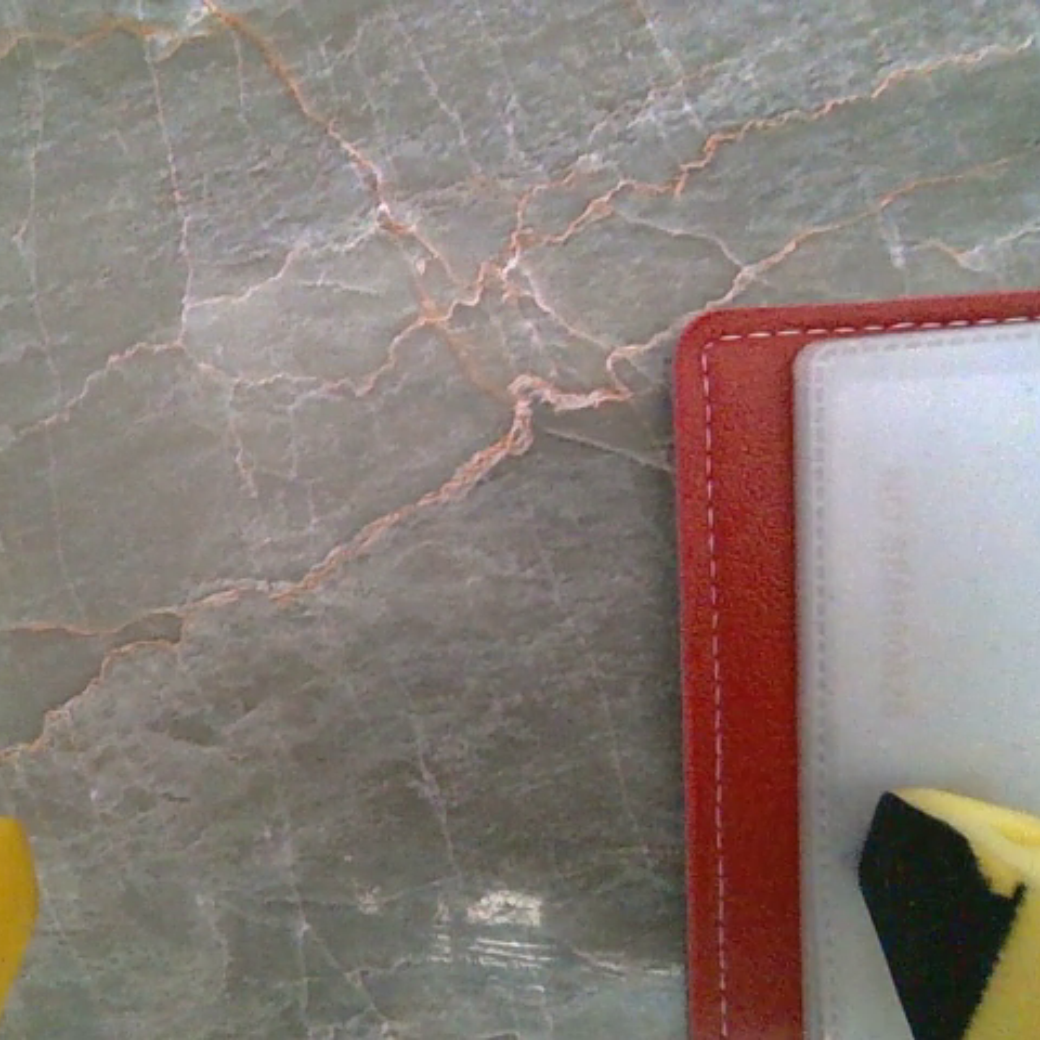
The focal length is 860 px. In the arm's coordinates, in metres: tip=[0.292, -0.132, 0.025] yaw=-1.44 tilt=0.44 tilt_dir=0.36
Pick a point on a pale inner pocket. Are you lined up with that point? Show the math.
Pale inner pocket: at (967, 564)
Spot straight below the gripper: (461, 789)
Offset right in the picture ≈ 0.057 m
Offset up in the picture ≈ 0.029 m
Picture right, in the arm's axes = (cos(yaw), sin(yaw)) = (cos(-1.44), sin(-1.44)) = (0.130, -0.991)
Picture up, in the arm's axes = (-sin(yaw), cos(yaw)) = (0.991, 0.130)
Move = offset right × picture right + offset up × picture up = 0.057 × (0.130, -0.991) + 0.029 × (0.991, 0.130) = (0.036, -0.053) m
New position = tip + move = (0.292, -0.132) + (0.036, -0.053) = (0.328, -0.185) m
Length of the move = √(0.036² + (-0.053)²) = 0.064 m
Lined up (within 0.02 m)? 0.064 ≥ 0.02, so no
